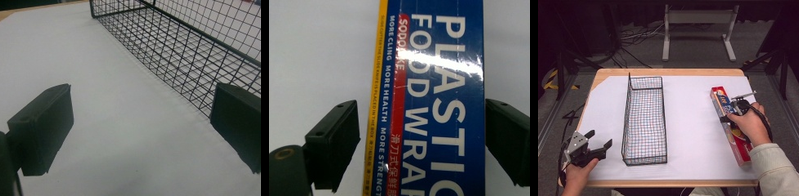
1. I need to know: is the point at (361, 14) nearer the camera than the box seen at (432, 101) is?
No
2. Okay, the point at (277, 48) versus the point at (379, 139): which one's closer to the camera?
It's the point at (379, 139).
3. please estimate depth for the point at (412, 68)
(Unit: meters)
It's 0.084 m away.
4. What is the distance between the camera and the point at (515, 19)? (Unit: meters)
That's 0.144 m.
